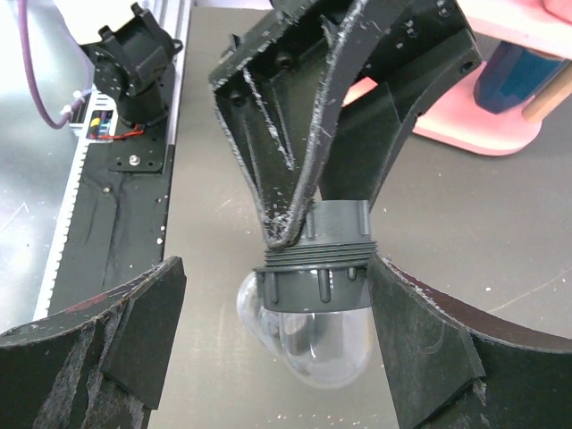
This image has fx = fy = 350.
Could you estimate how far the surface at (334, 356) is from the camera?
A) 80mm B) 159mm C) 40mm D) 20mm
B) 159mm
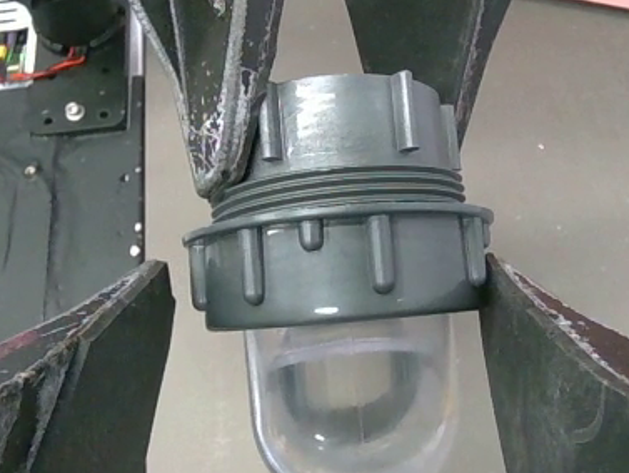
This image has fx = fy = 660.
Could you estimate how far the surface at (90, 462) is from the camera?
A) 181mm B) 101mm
B) 101mm
